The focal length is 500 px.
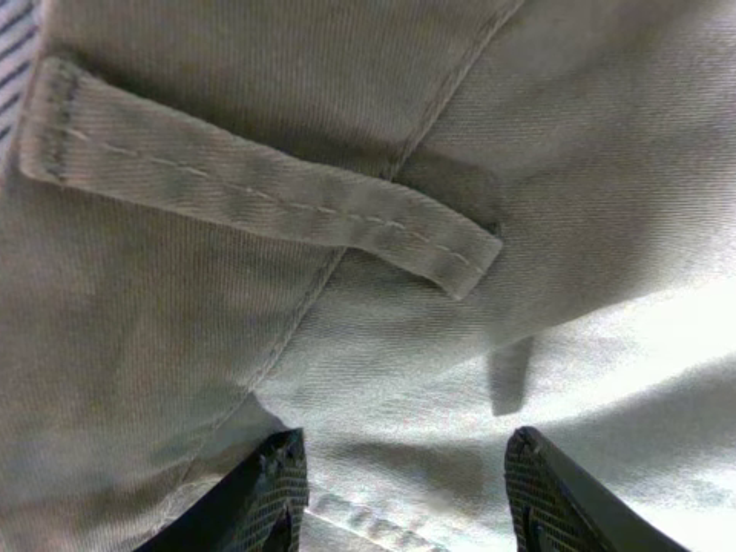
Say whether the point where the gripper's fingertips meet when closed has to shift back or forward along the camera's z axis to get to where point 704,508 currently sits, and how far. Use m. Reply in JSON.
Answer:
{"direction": "forward", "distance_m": 0.026}

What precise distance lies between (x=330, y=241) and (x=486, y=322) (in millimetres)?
35

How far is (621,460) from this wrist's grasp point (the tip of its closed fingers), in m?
0.060

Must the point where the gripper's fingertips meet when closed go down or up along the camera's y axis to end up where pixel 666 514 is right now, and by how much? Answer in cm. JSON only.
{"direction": "down", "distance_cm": 2.8}

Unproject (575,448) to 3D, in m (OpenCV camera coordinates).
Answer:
(0.049, 0.041, 0.114)

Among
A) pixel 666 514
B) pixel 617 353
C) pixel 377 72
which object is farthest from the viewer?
pixel 666 514

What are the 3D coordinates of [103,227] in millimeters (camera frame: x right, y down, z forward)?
(-36, -7, 71)

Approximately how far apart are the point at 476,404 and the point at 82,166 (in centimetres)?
8.1

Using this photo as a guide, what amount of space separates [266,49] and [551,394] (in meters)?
0.084

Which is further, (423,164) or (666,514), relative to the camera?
(666,514)

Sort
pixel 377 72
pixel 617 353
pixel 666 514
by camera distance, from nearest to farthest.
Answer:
pixel 377 72
pixel 617 353
pixel 666 514

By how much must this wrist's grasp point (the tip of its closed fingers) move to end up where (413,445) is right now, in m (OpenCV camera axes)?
(0.003, 0.003, 0.012)

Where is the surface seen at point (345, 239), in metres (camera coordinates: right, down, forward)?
(-0.003, -0.006, 0.078)

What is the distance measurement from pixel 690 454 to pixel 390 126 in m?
0.109

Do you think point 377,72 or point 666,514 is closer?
point 377,72

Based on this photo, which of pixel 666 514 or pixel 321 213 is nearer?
pixel 321 213

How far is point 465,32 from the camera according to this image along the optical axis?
6.8cm

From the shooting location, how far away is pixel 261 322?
85 millimetres

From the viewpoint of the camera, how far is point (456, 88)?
7.2cm

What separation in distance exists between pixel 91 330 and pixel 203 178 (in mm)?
29

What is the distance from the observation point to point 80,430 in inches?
3.28

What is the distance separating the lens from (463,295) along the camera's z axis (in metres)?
0.088

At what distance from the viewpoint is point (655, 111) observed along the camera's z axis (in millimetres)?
77

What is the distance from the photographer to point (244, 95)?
67mm

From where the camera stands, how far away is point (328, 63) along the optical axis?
67mm

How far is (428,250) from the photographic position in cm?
8.2

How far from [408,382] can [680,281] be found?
5.6 cm
